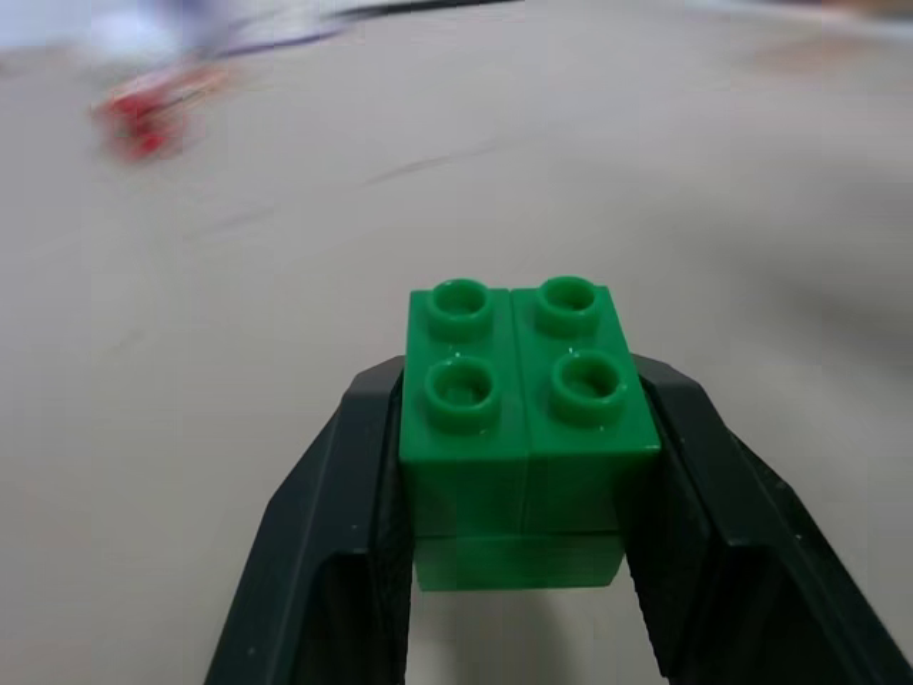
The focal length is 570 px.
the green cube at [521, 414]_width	3cm
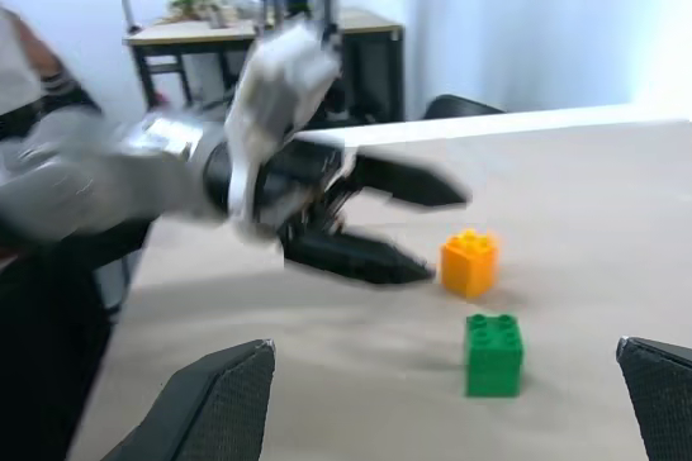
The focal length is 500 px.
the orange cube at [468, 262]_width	4cm
